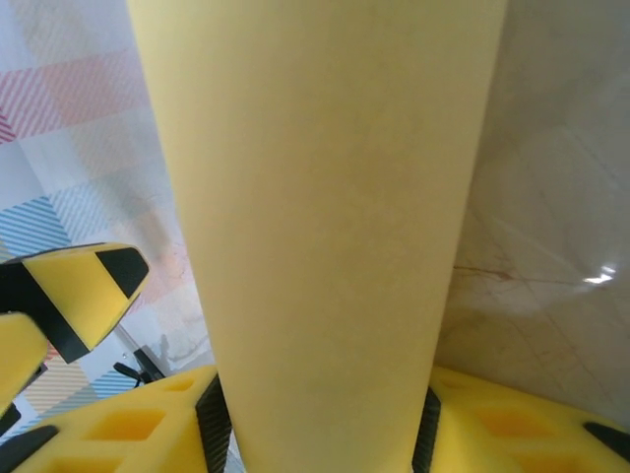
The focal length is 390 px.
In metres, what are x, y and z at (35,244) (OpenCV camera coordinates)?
(-0.424, 0.011, 0.592)

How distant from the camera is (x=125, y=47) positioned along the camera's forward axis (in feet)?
0.450

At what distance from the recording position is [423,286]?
54 mm

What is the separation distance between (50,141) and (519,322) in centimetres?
38.6

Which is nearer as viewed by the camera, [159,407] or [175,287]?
[159,407]

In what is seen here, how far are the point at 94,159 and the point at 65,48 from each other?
0.072m

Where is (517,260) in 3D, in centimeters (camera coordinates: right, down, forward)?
(3.4, 0.4, 6.3)

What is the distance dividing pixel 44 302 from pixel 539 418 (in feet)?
0.731

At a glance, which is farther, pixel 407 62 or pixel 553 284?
pixel 553 284

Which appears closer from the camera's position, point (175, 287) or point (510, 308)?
point (510, 308)

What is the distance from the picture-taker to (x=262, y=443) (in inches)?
2.91

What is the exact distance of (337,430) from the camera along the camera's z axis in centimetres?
6.6

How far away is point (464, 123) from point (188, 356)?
0.302m

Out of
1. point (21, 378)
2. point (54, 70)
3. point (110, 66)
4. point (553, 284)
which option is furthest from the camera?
point (54, 70)

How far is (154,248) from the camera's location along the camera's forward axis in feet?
0.765

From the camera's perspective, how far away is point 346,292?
0.170 feet

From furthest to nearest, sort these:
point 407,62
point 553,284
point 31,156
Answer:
point 31,156
point 553,284
point 407,62

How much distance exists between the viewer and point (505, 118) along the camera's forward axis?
0.055 metres

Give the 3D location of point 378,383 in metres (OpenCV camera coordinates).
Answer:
(0.011, 0.023, 0.061)

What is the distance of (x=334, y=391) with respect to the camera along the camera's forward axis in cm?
6.1

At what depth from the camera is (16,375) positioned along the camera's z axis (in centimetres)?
11.1

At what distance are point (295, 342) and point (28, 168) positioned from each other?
65.8cm

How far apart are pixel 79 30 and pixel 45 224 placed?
53.5 cm
